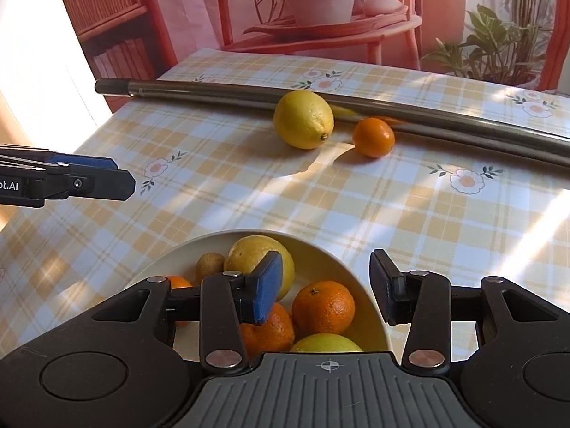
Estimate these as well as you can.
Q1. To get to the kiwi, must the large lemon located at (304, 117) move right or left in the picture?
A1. Left

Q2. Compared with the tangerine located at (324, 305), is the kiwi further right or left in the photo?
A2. Left

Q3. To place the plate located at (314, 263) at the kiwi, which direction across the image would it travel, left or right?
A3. Left

